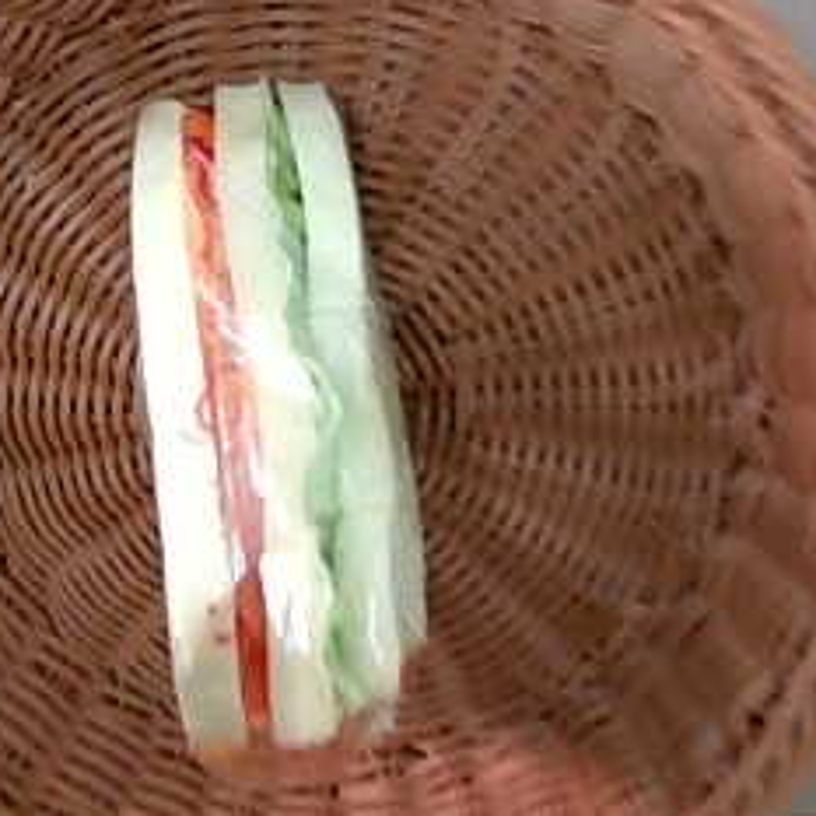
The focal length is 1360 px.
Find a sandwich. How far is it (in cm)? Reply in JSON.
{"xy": [271, 415], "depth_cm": 28.3}
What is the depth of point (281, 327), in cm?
29.2
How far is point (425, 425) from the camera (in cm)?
36.0
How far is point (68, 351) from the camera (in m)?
0.364
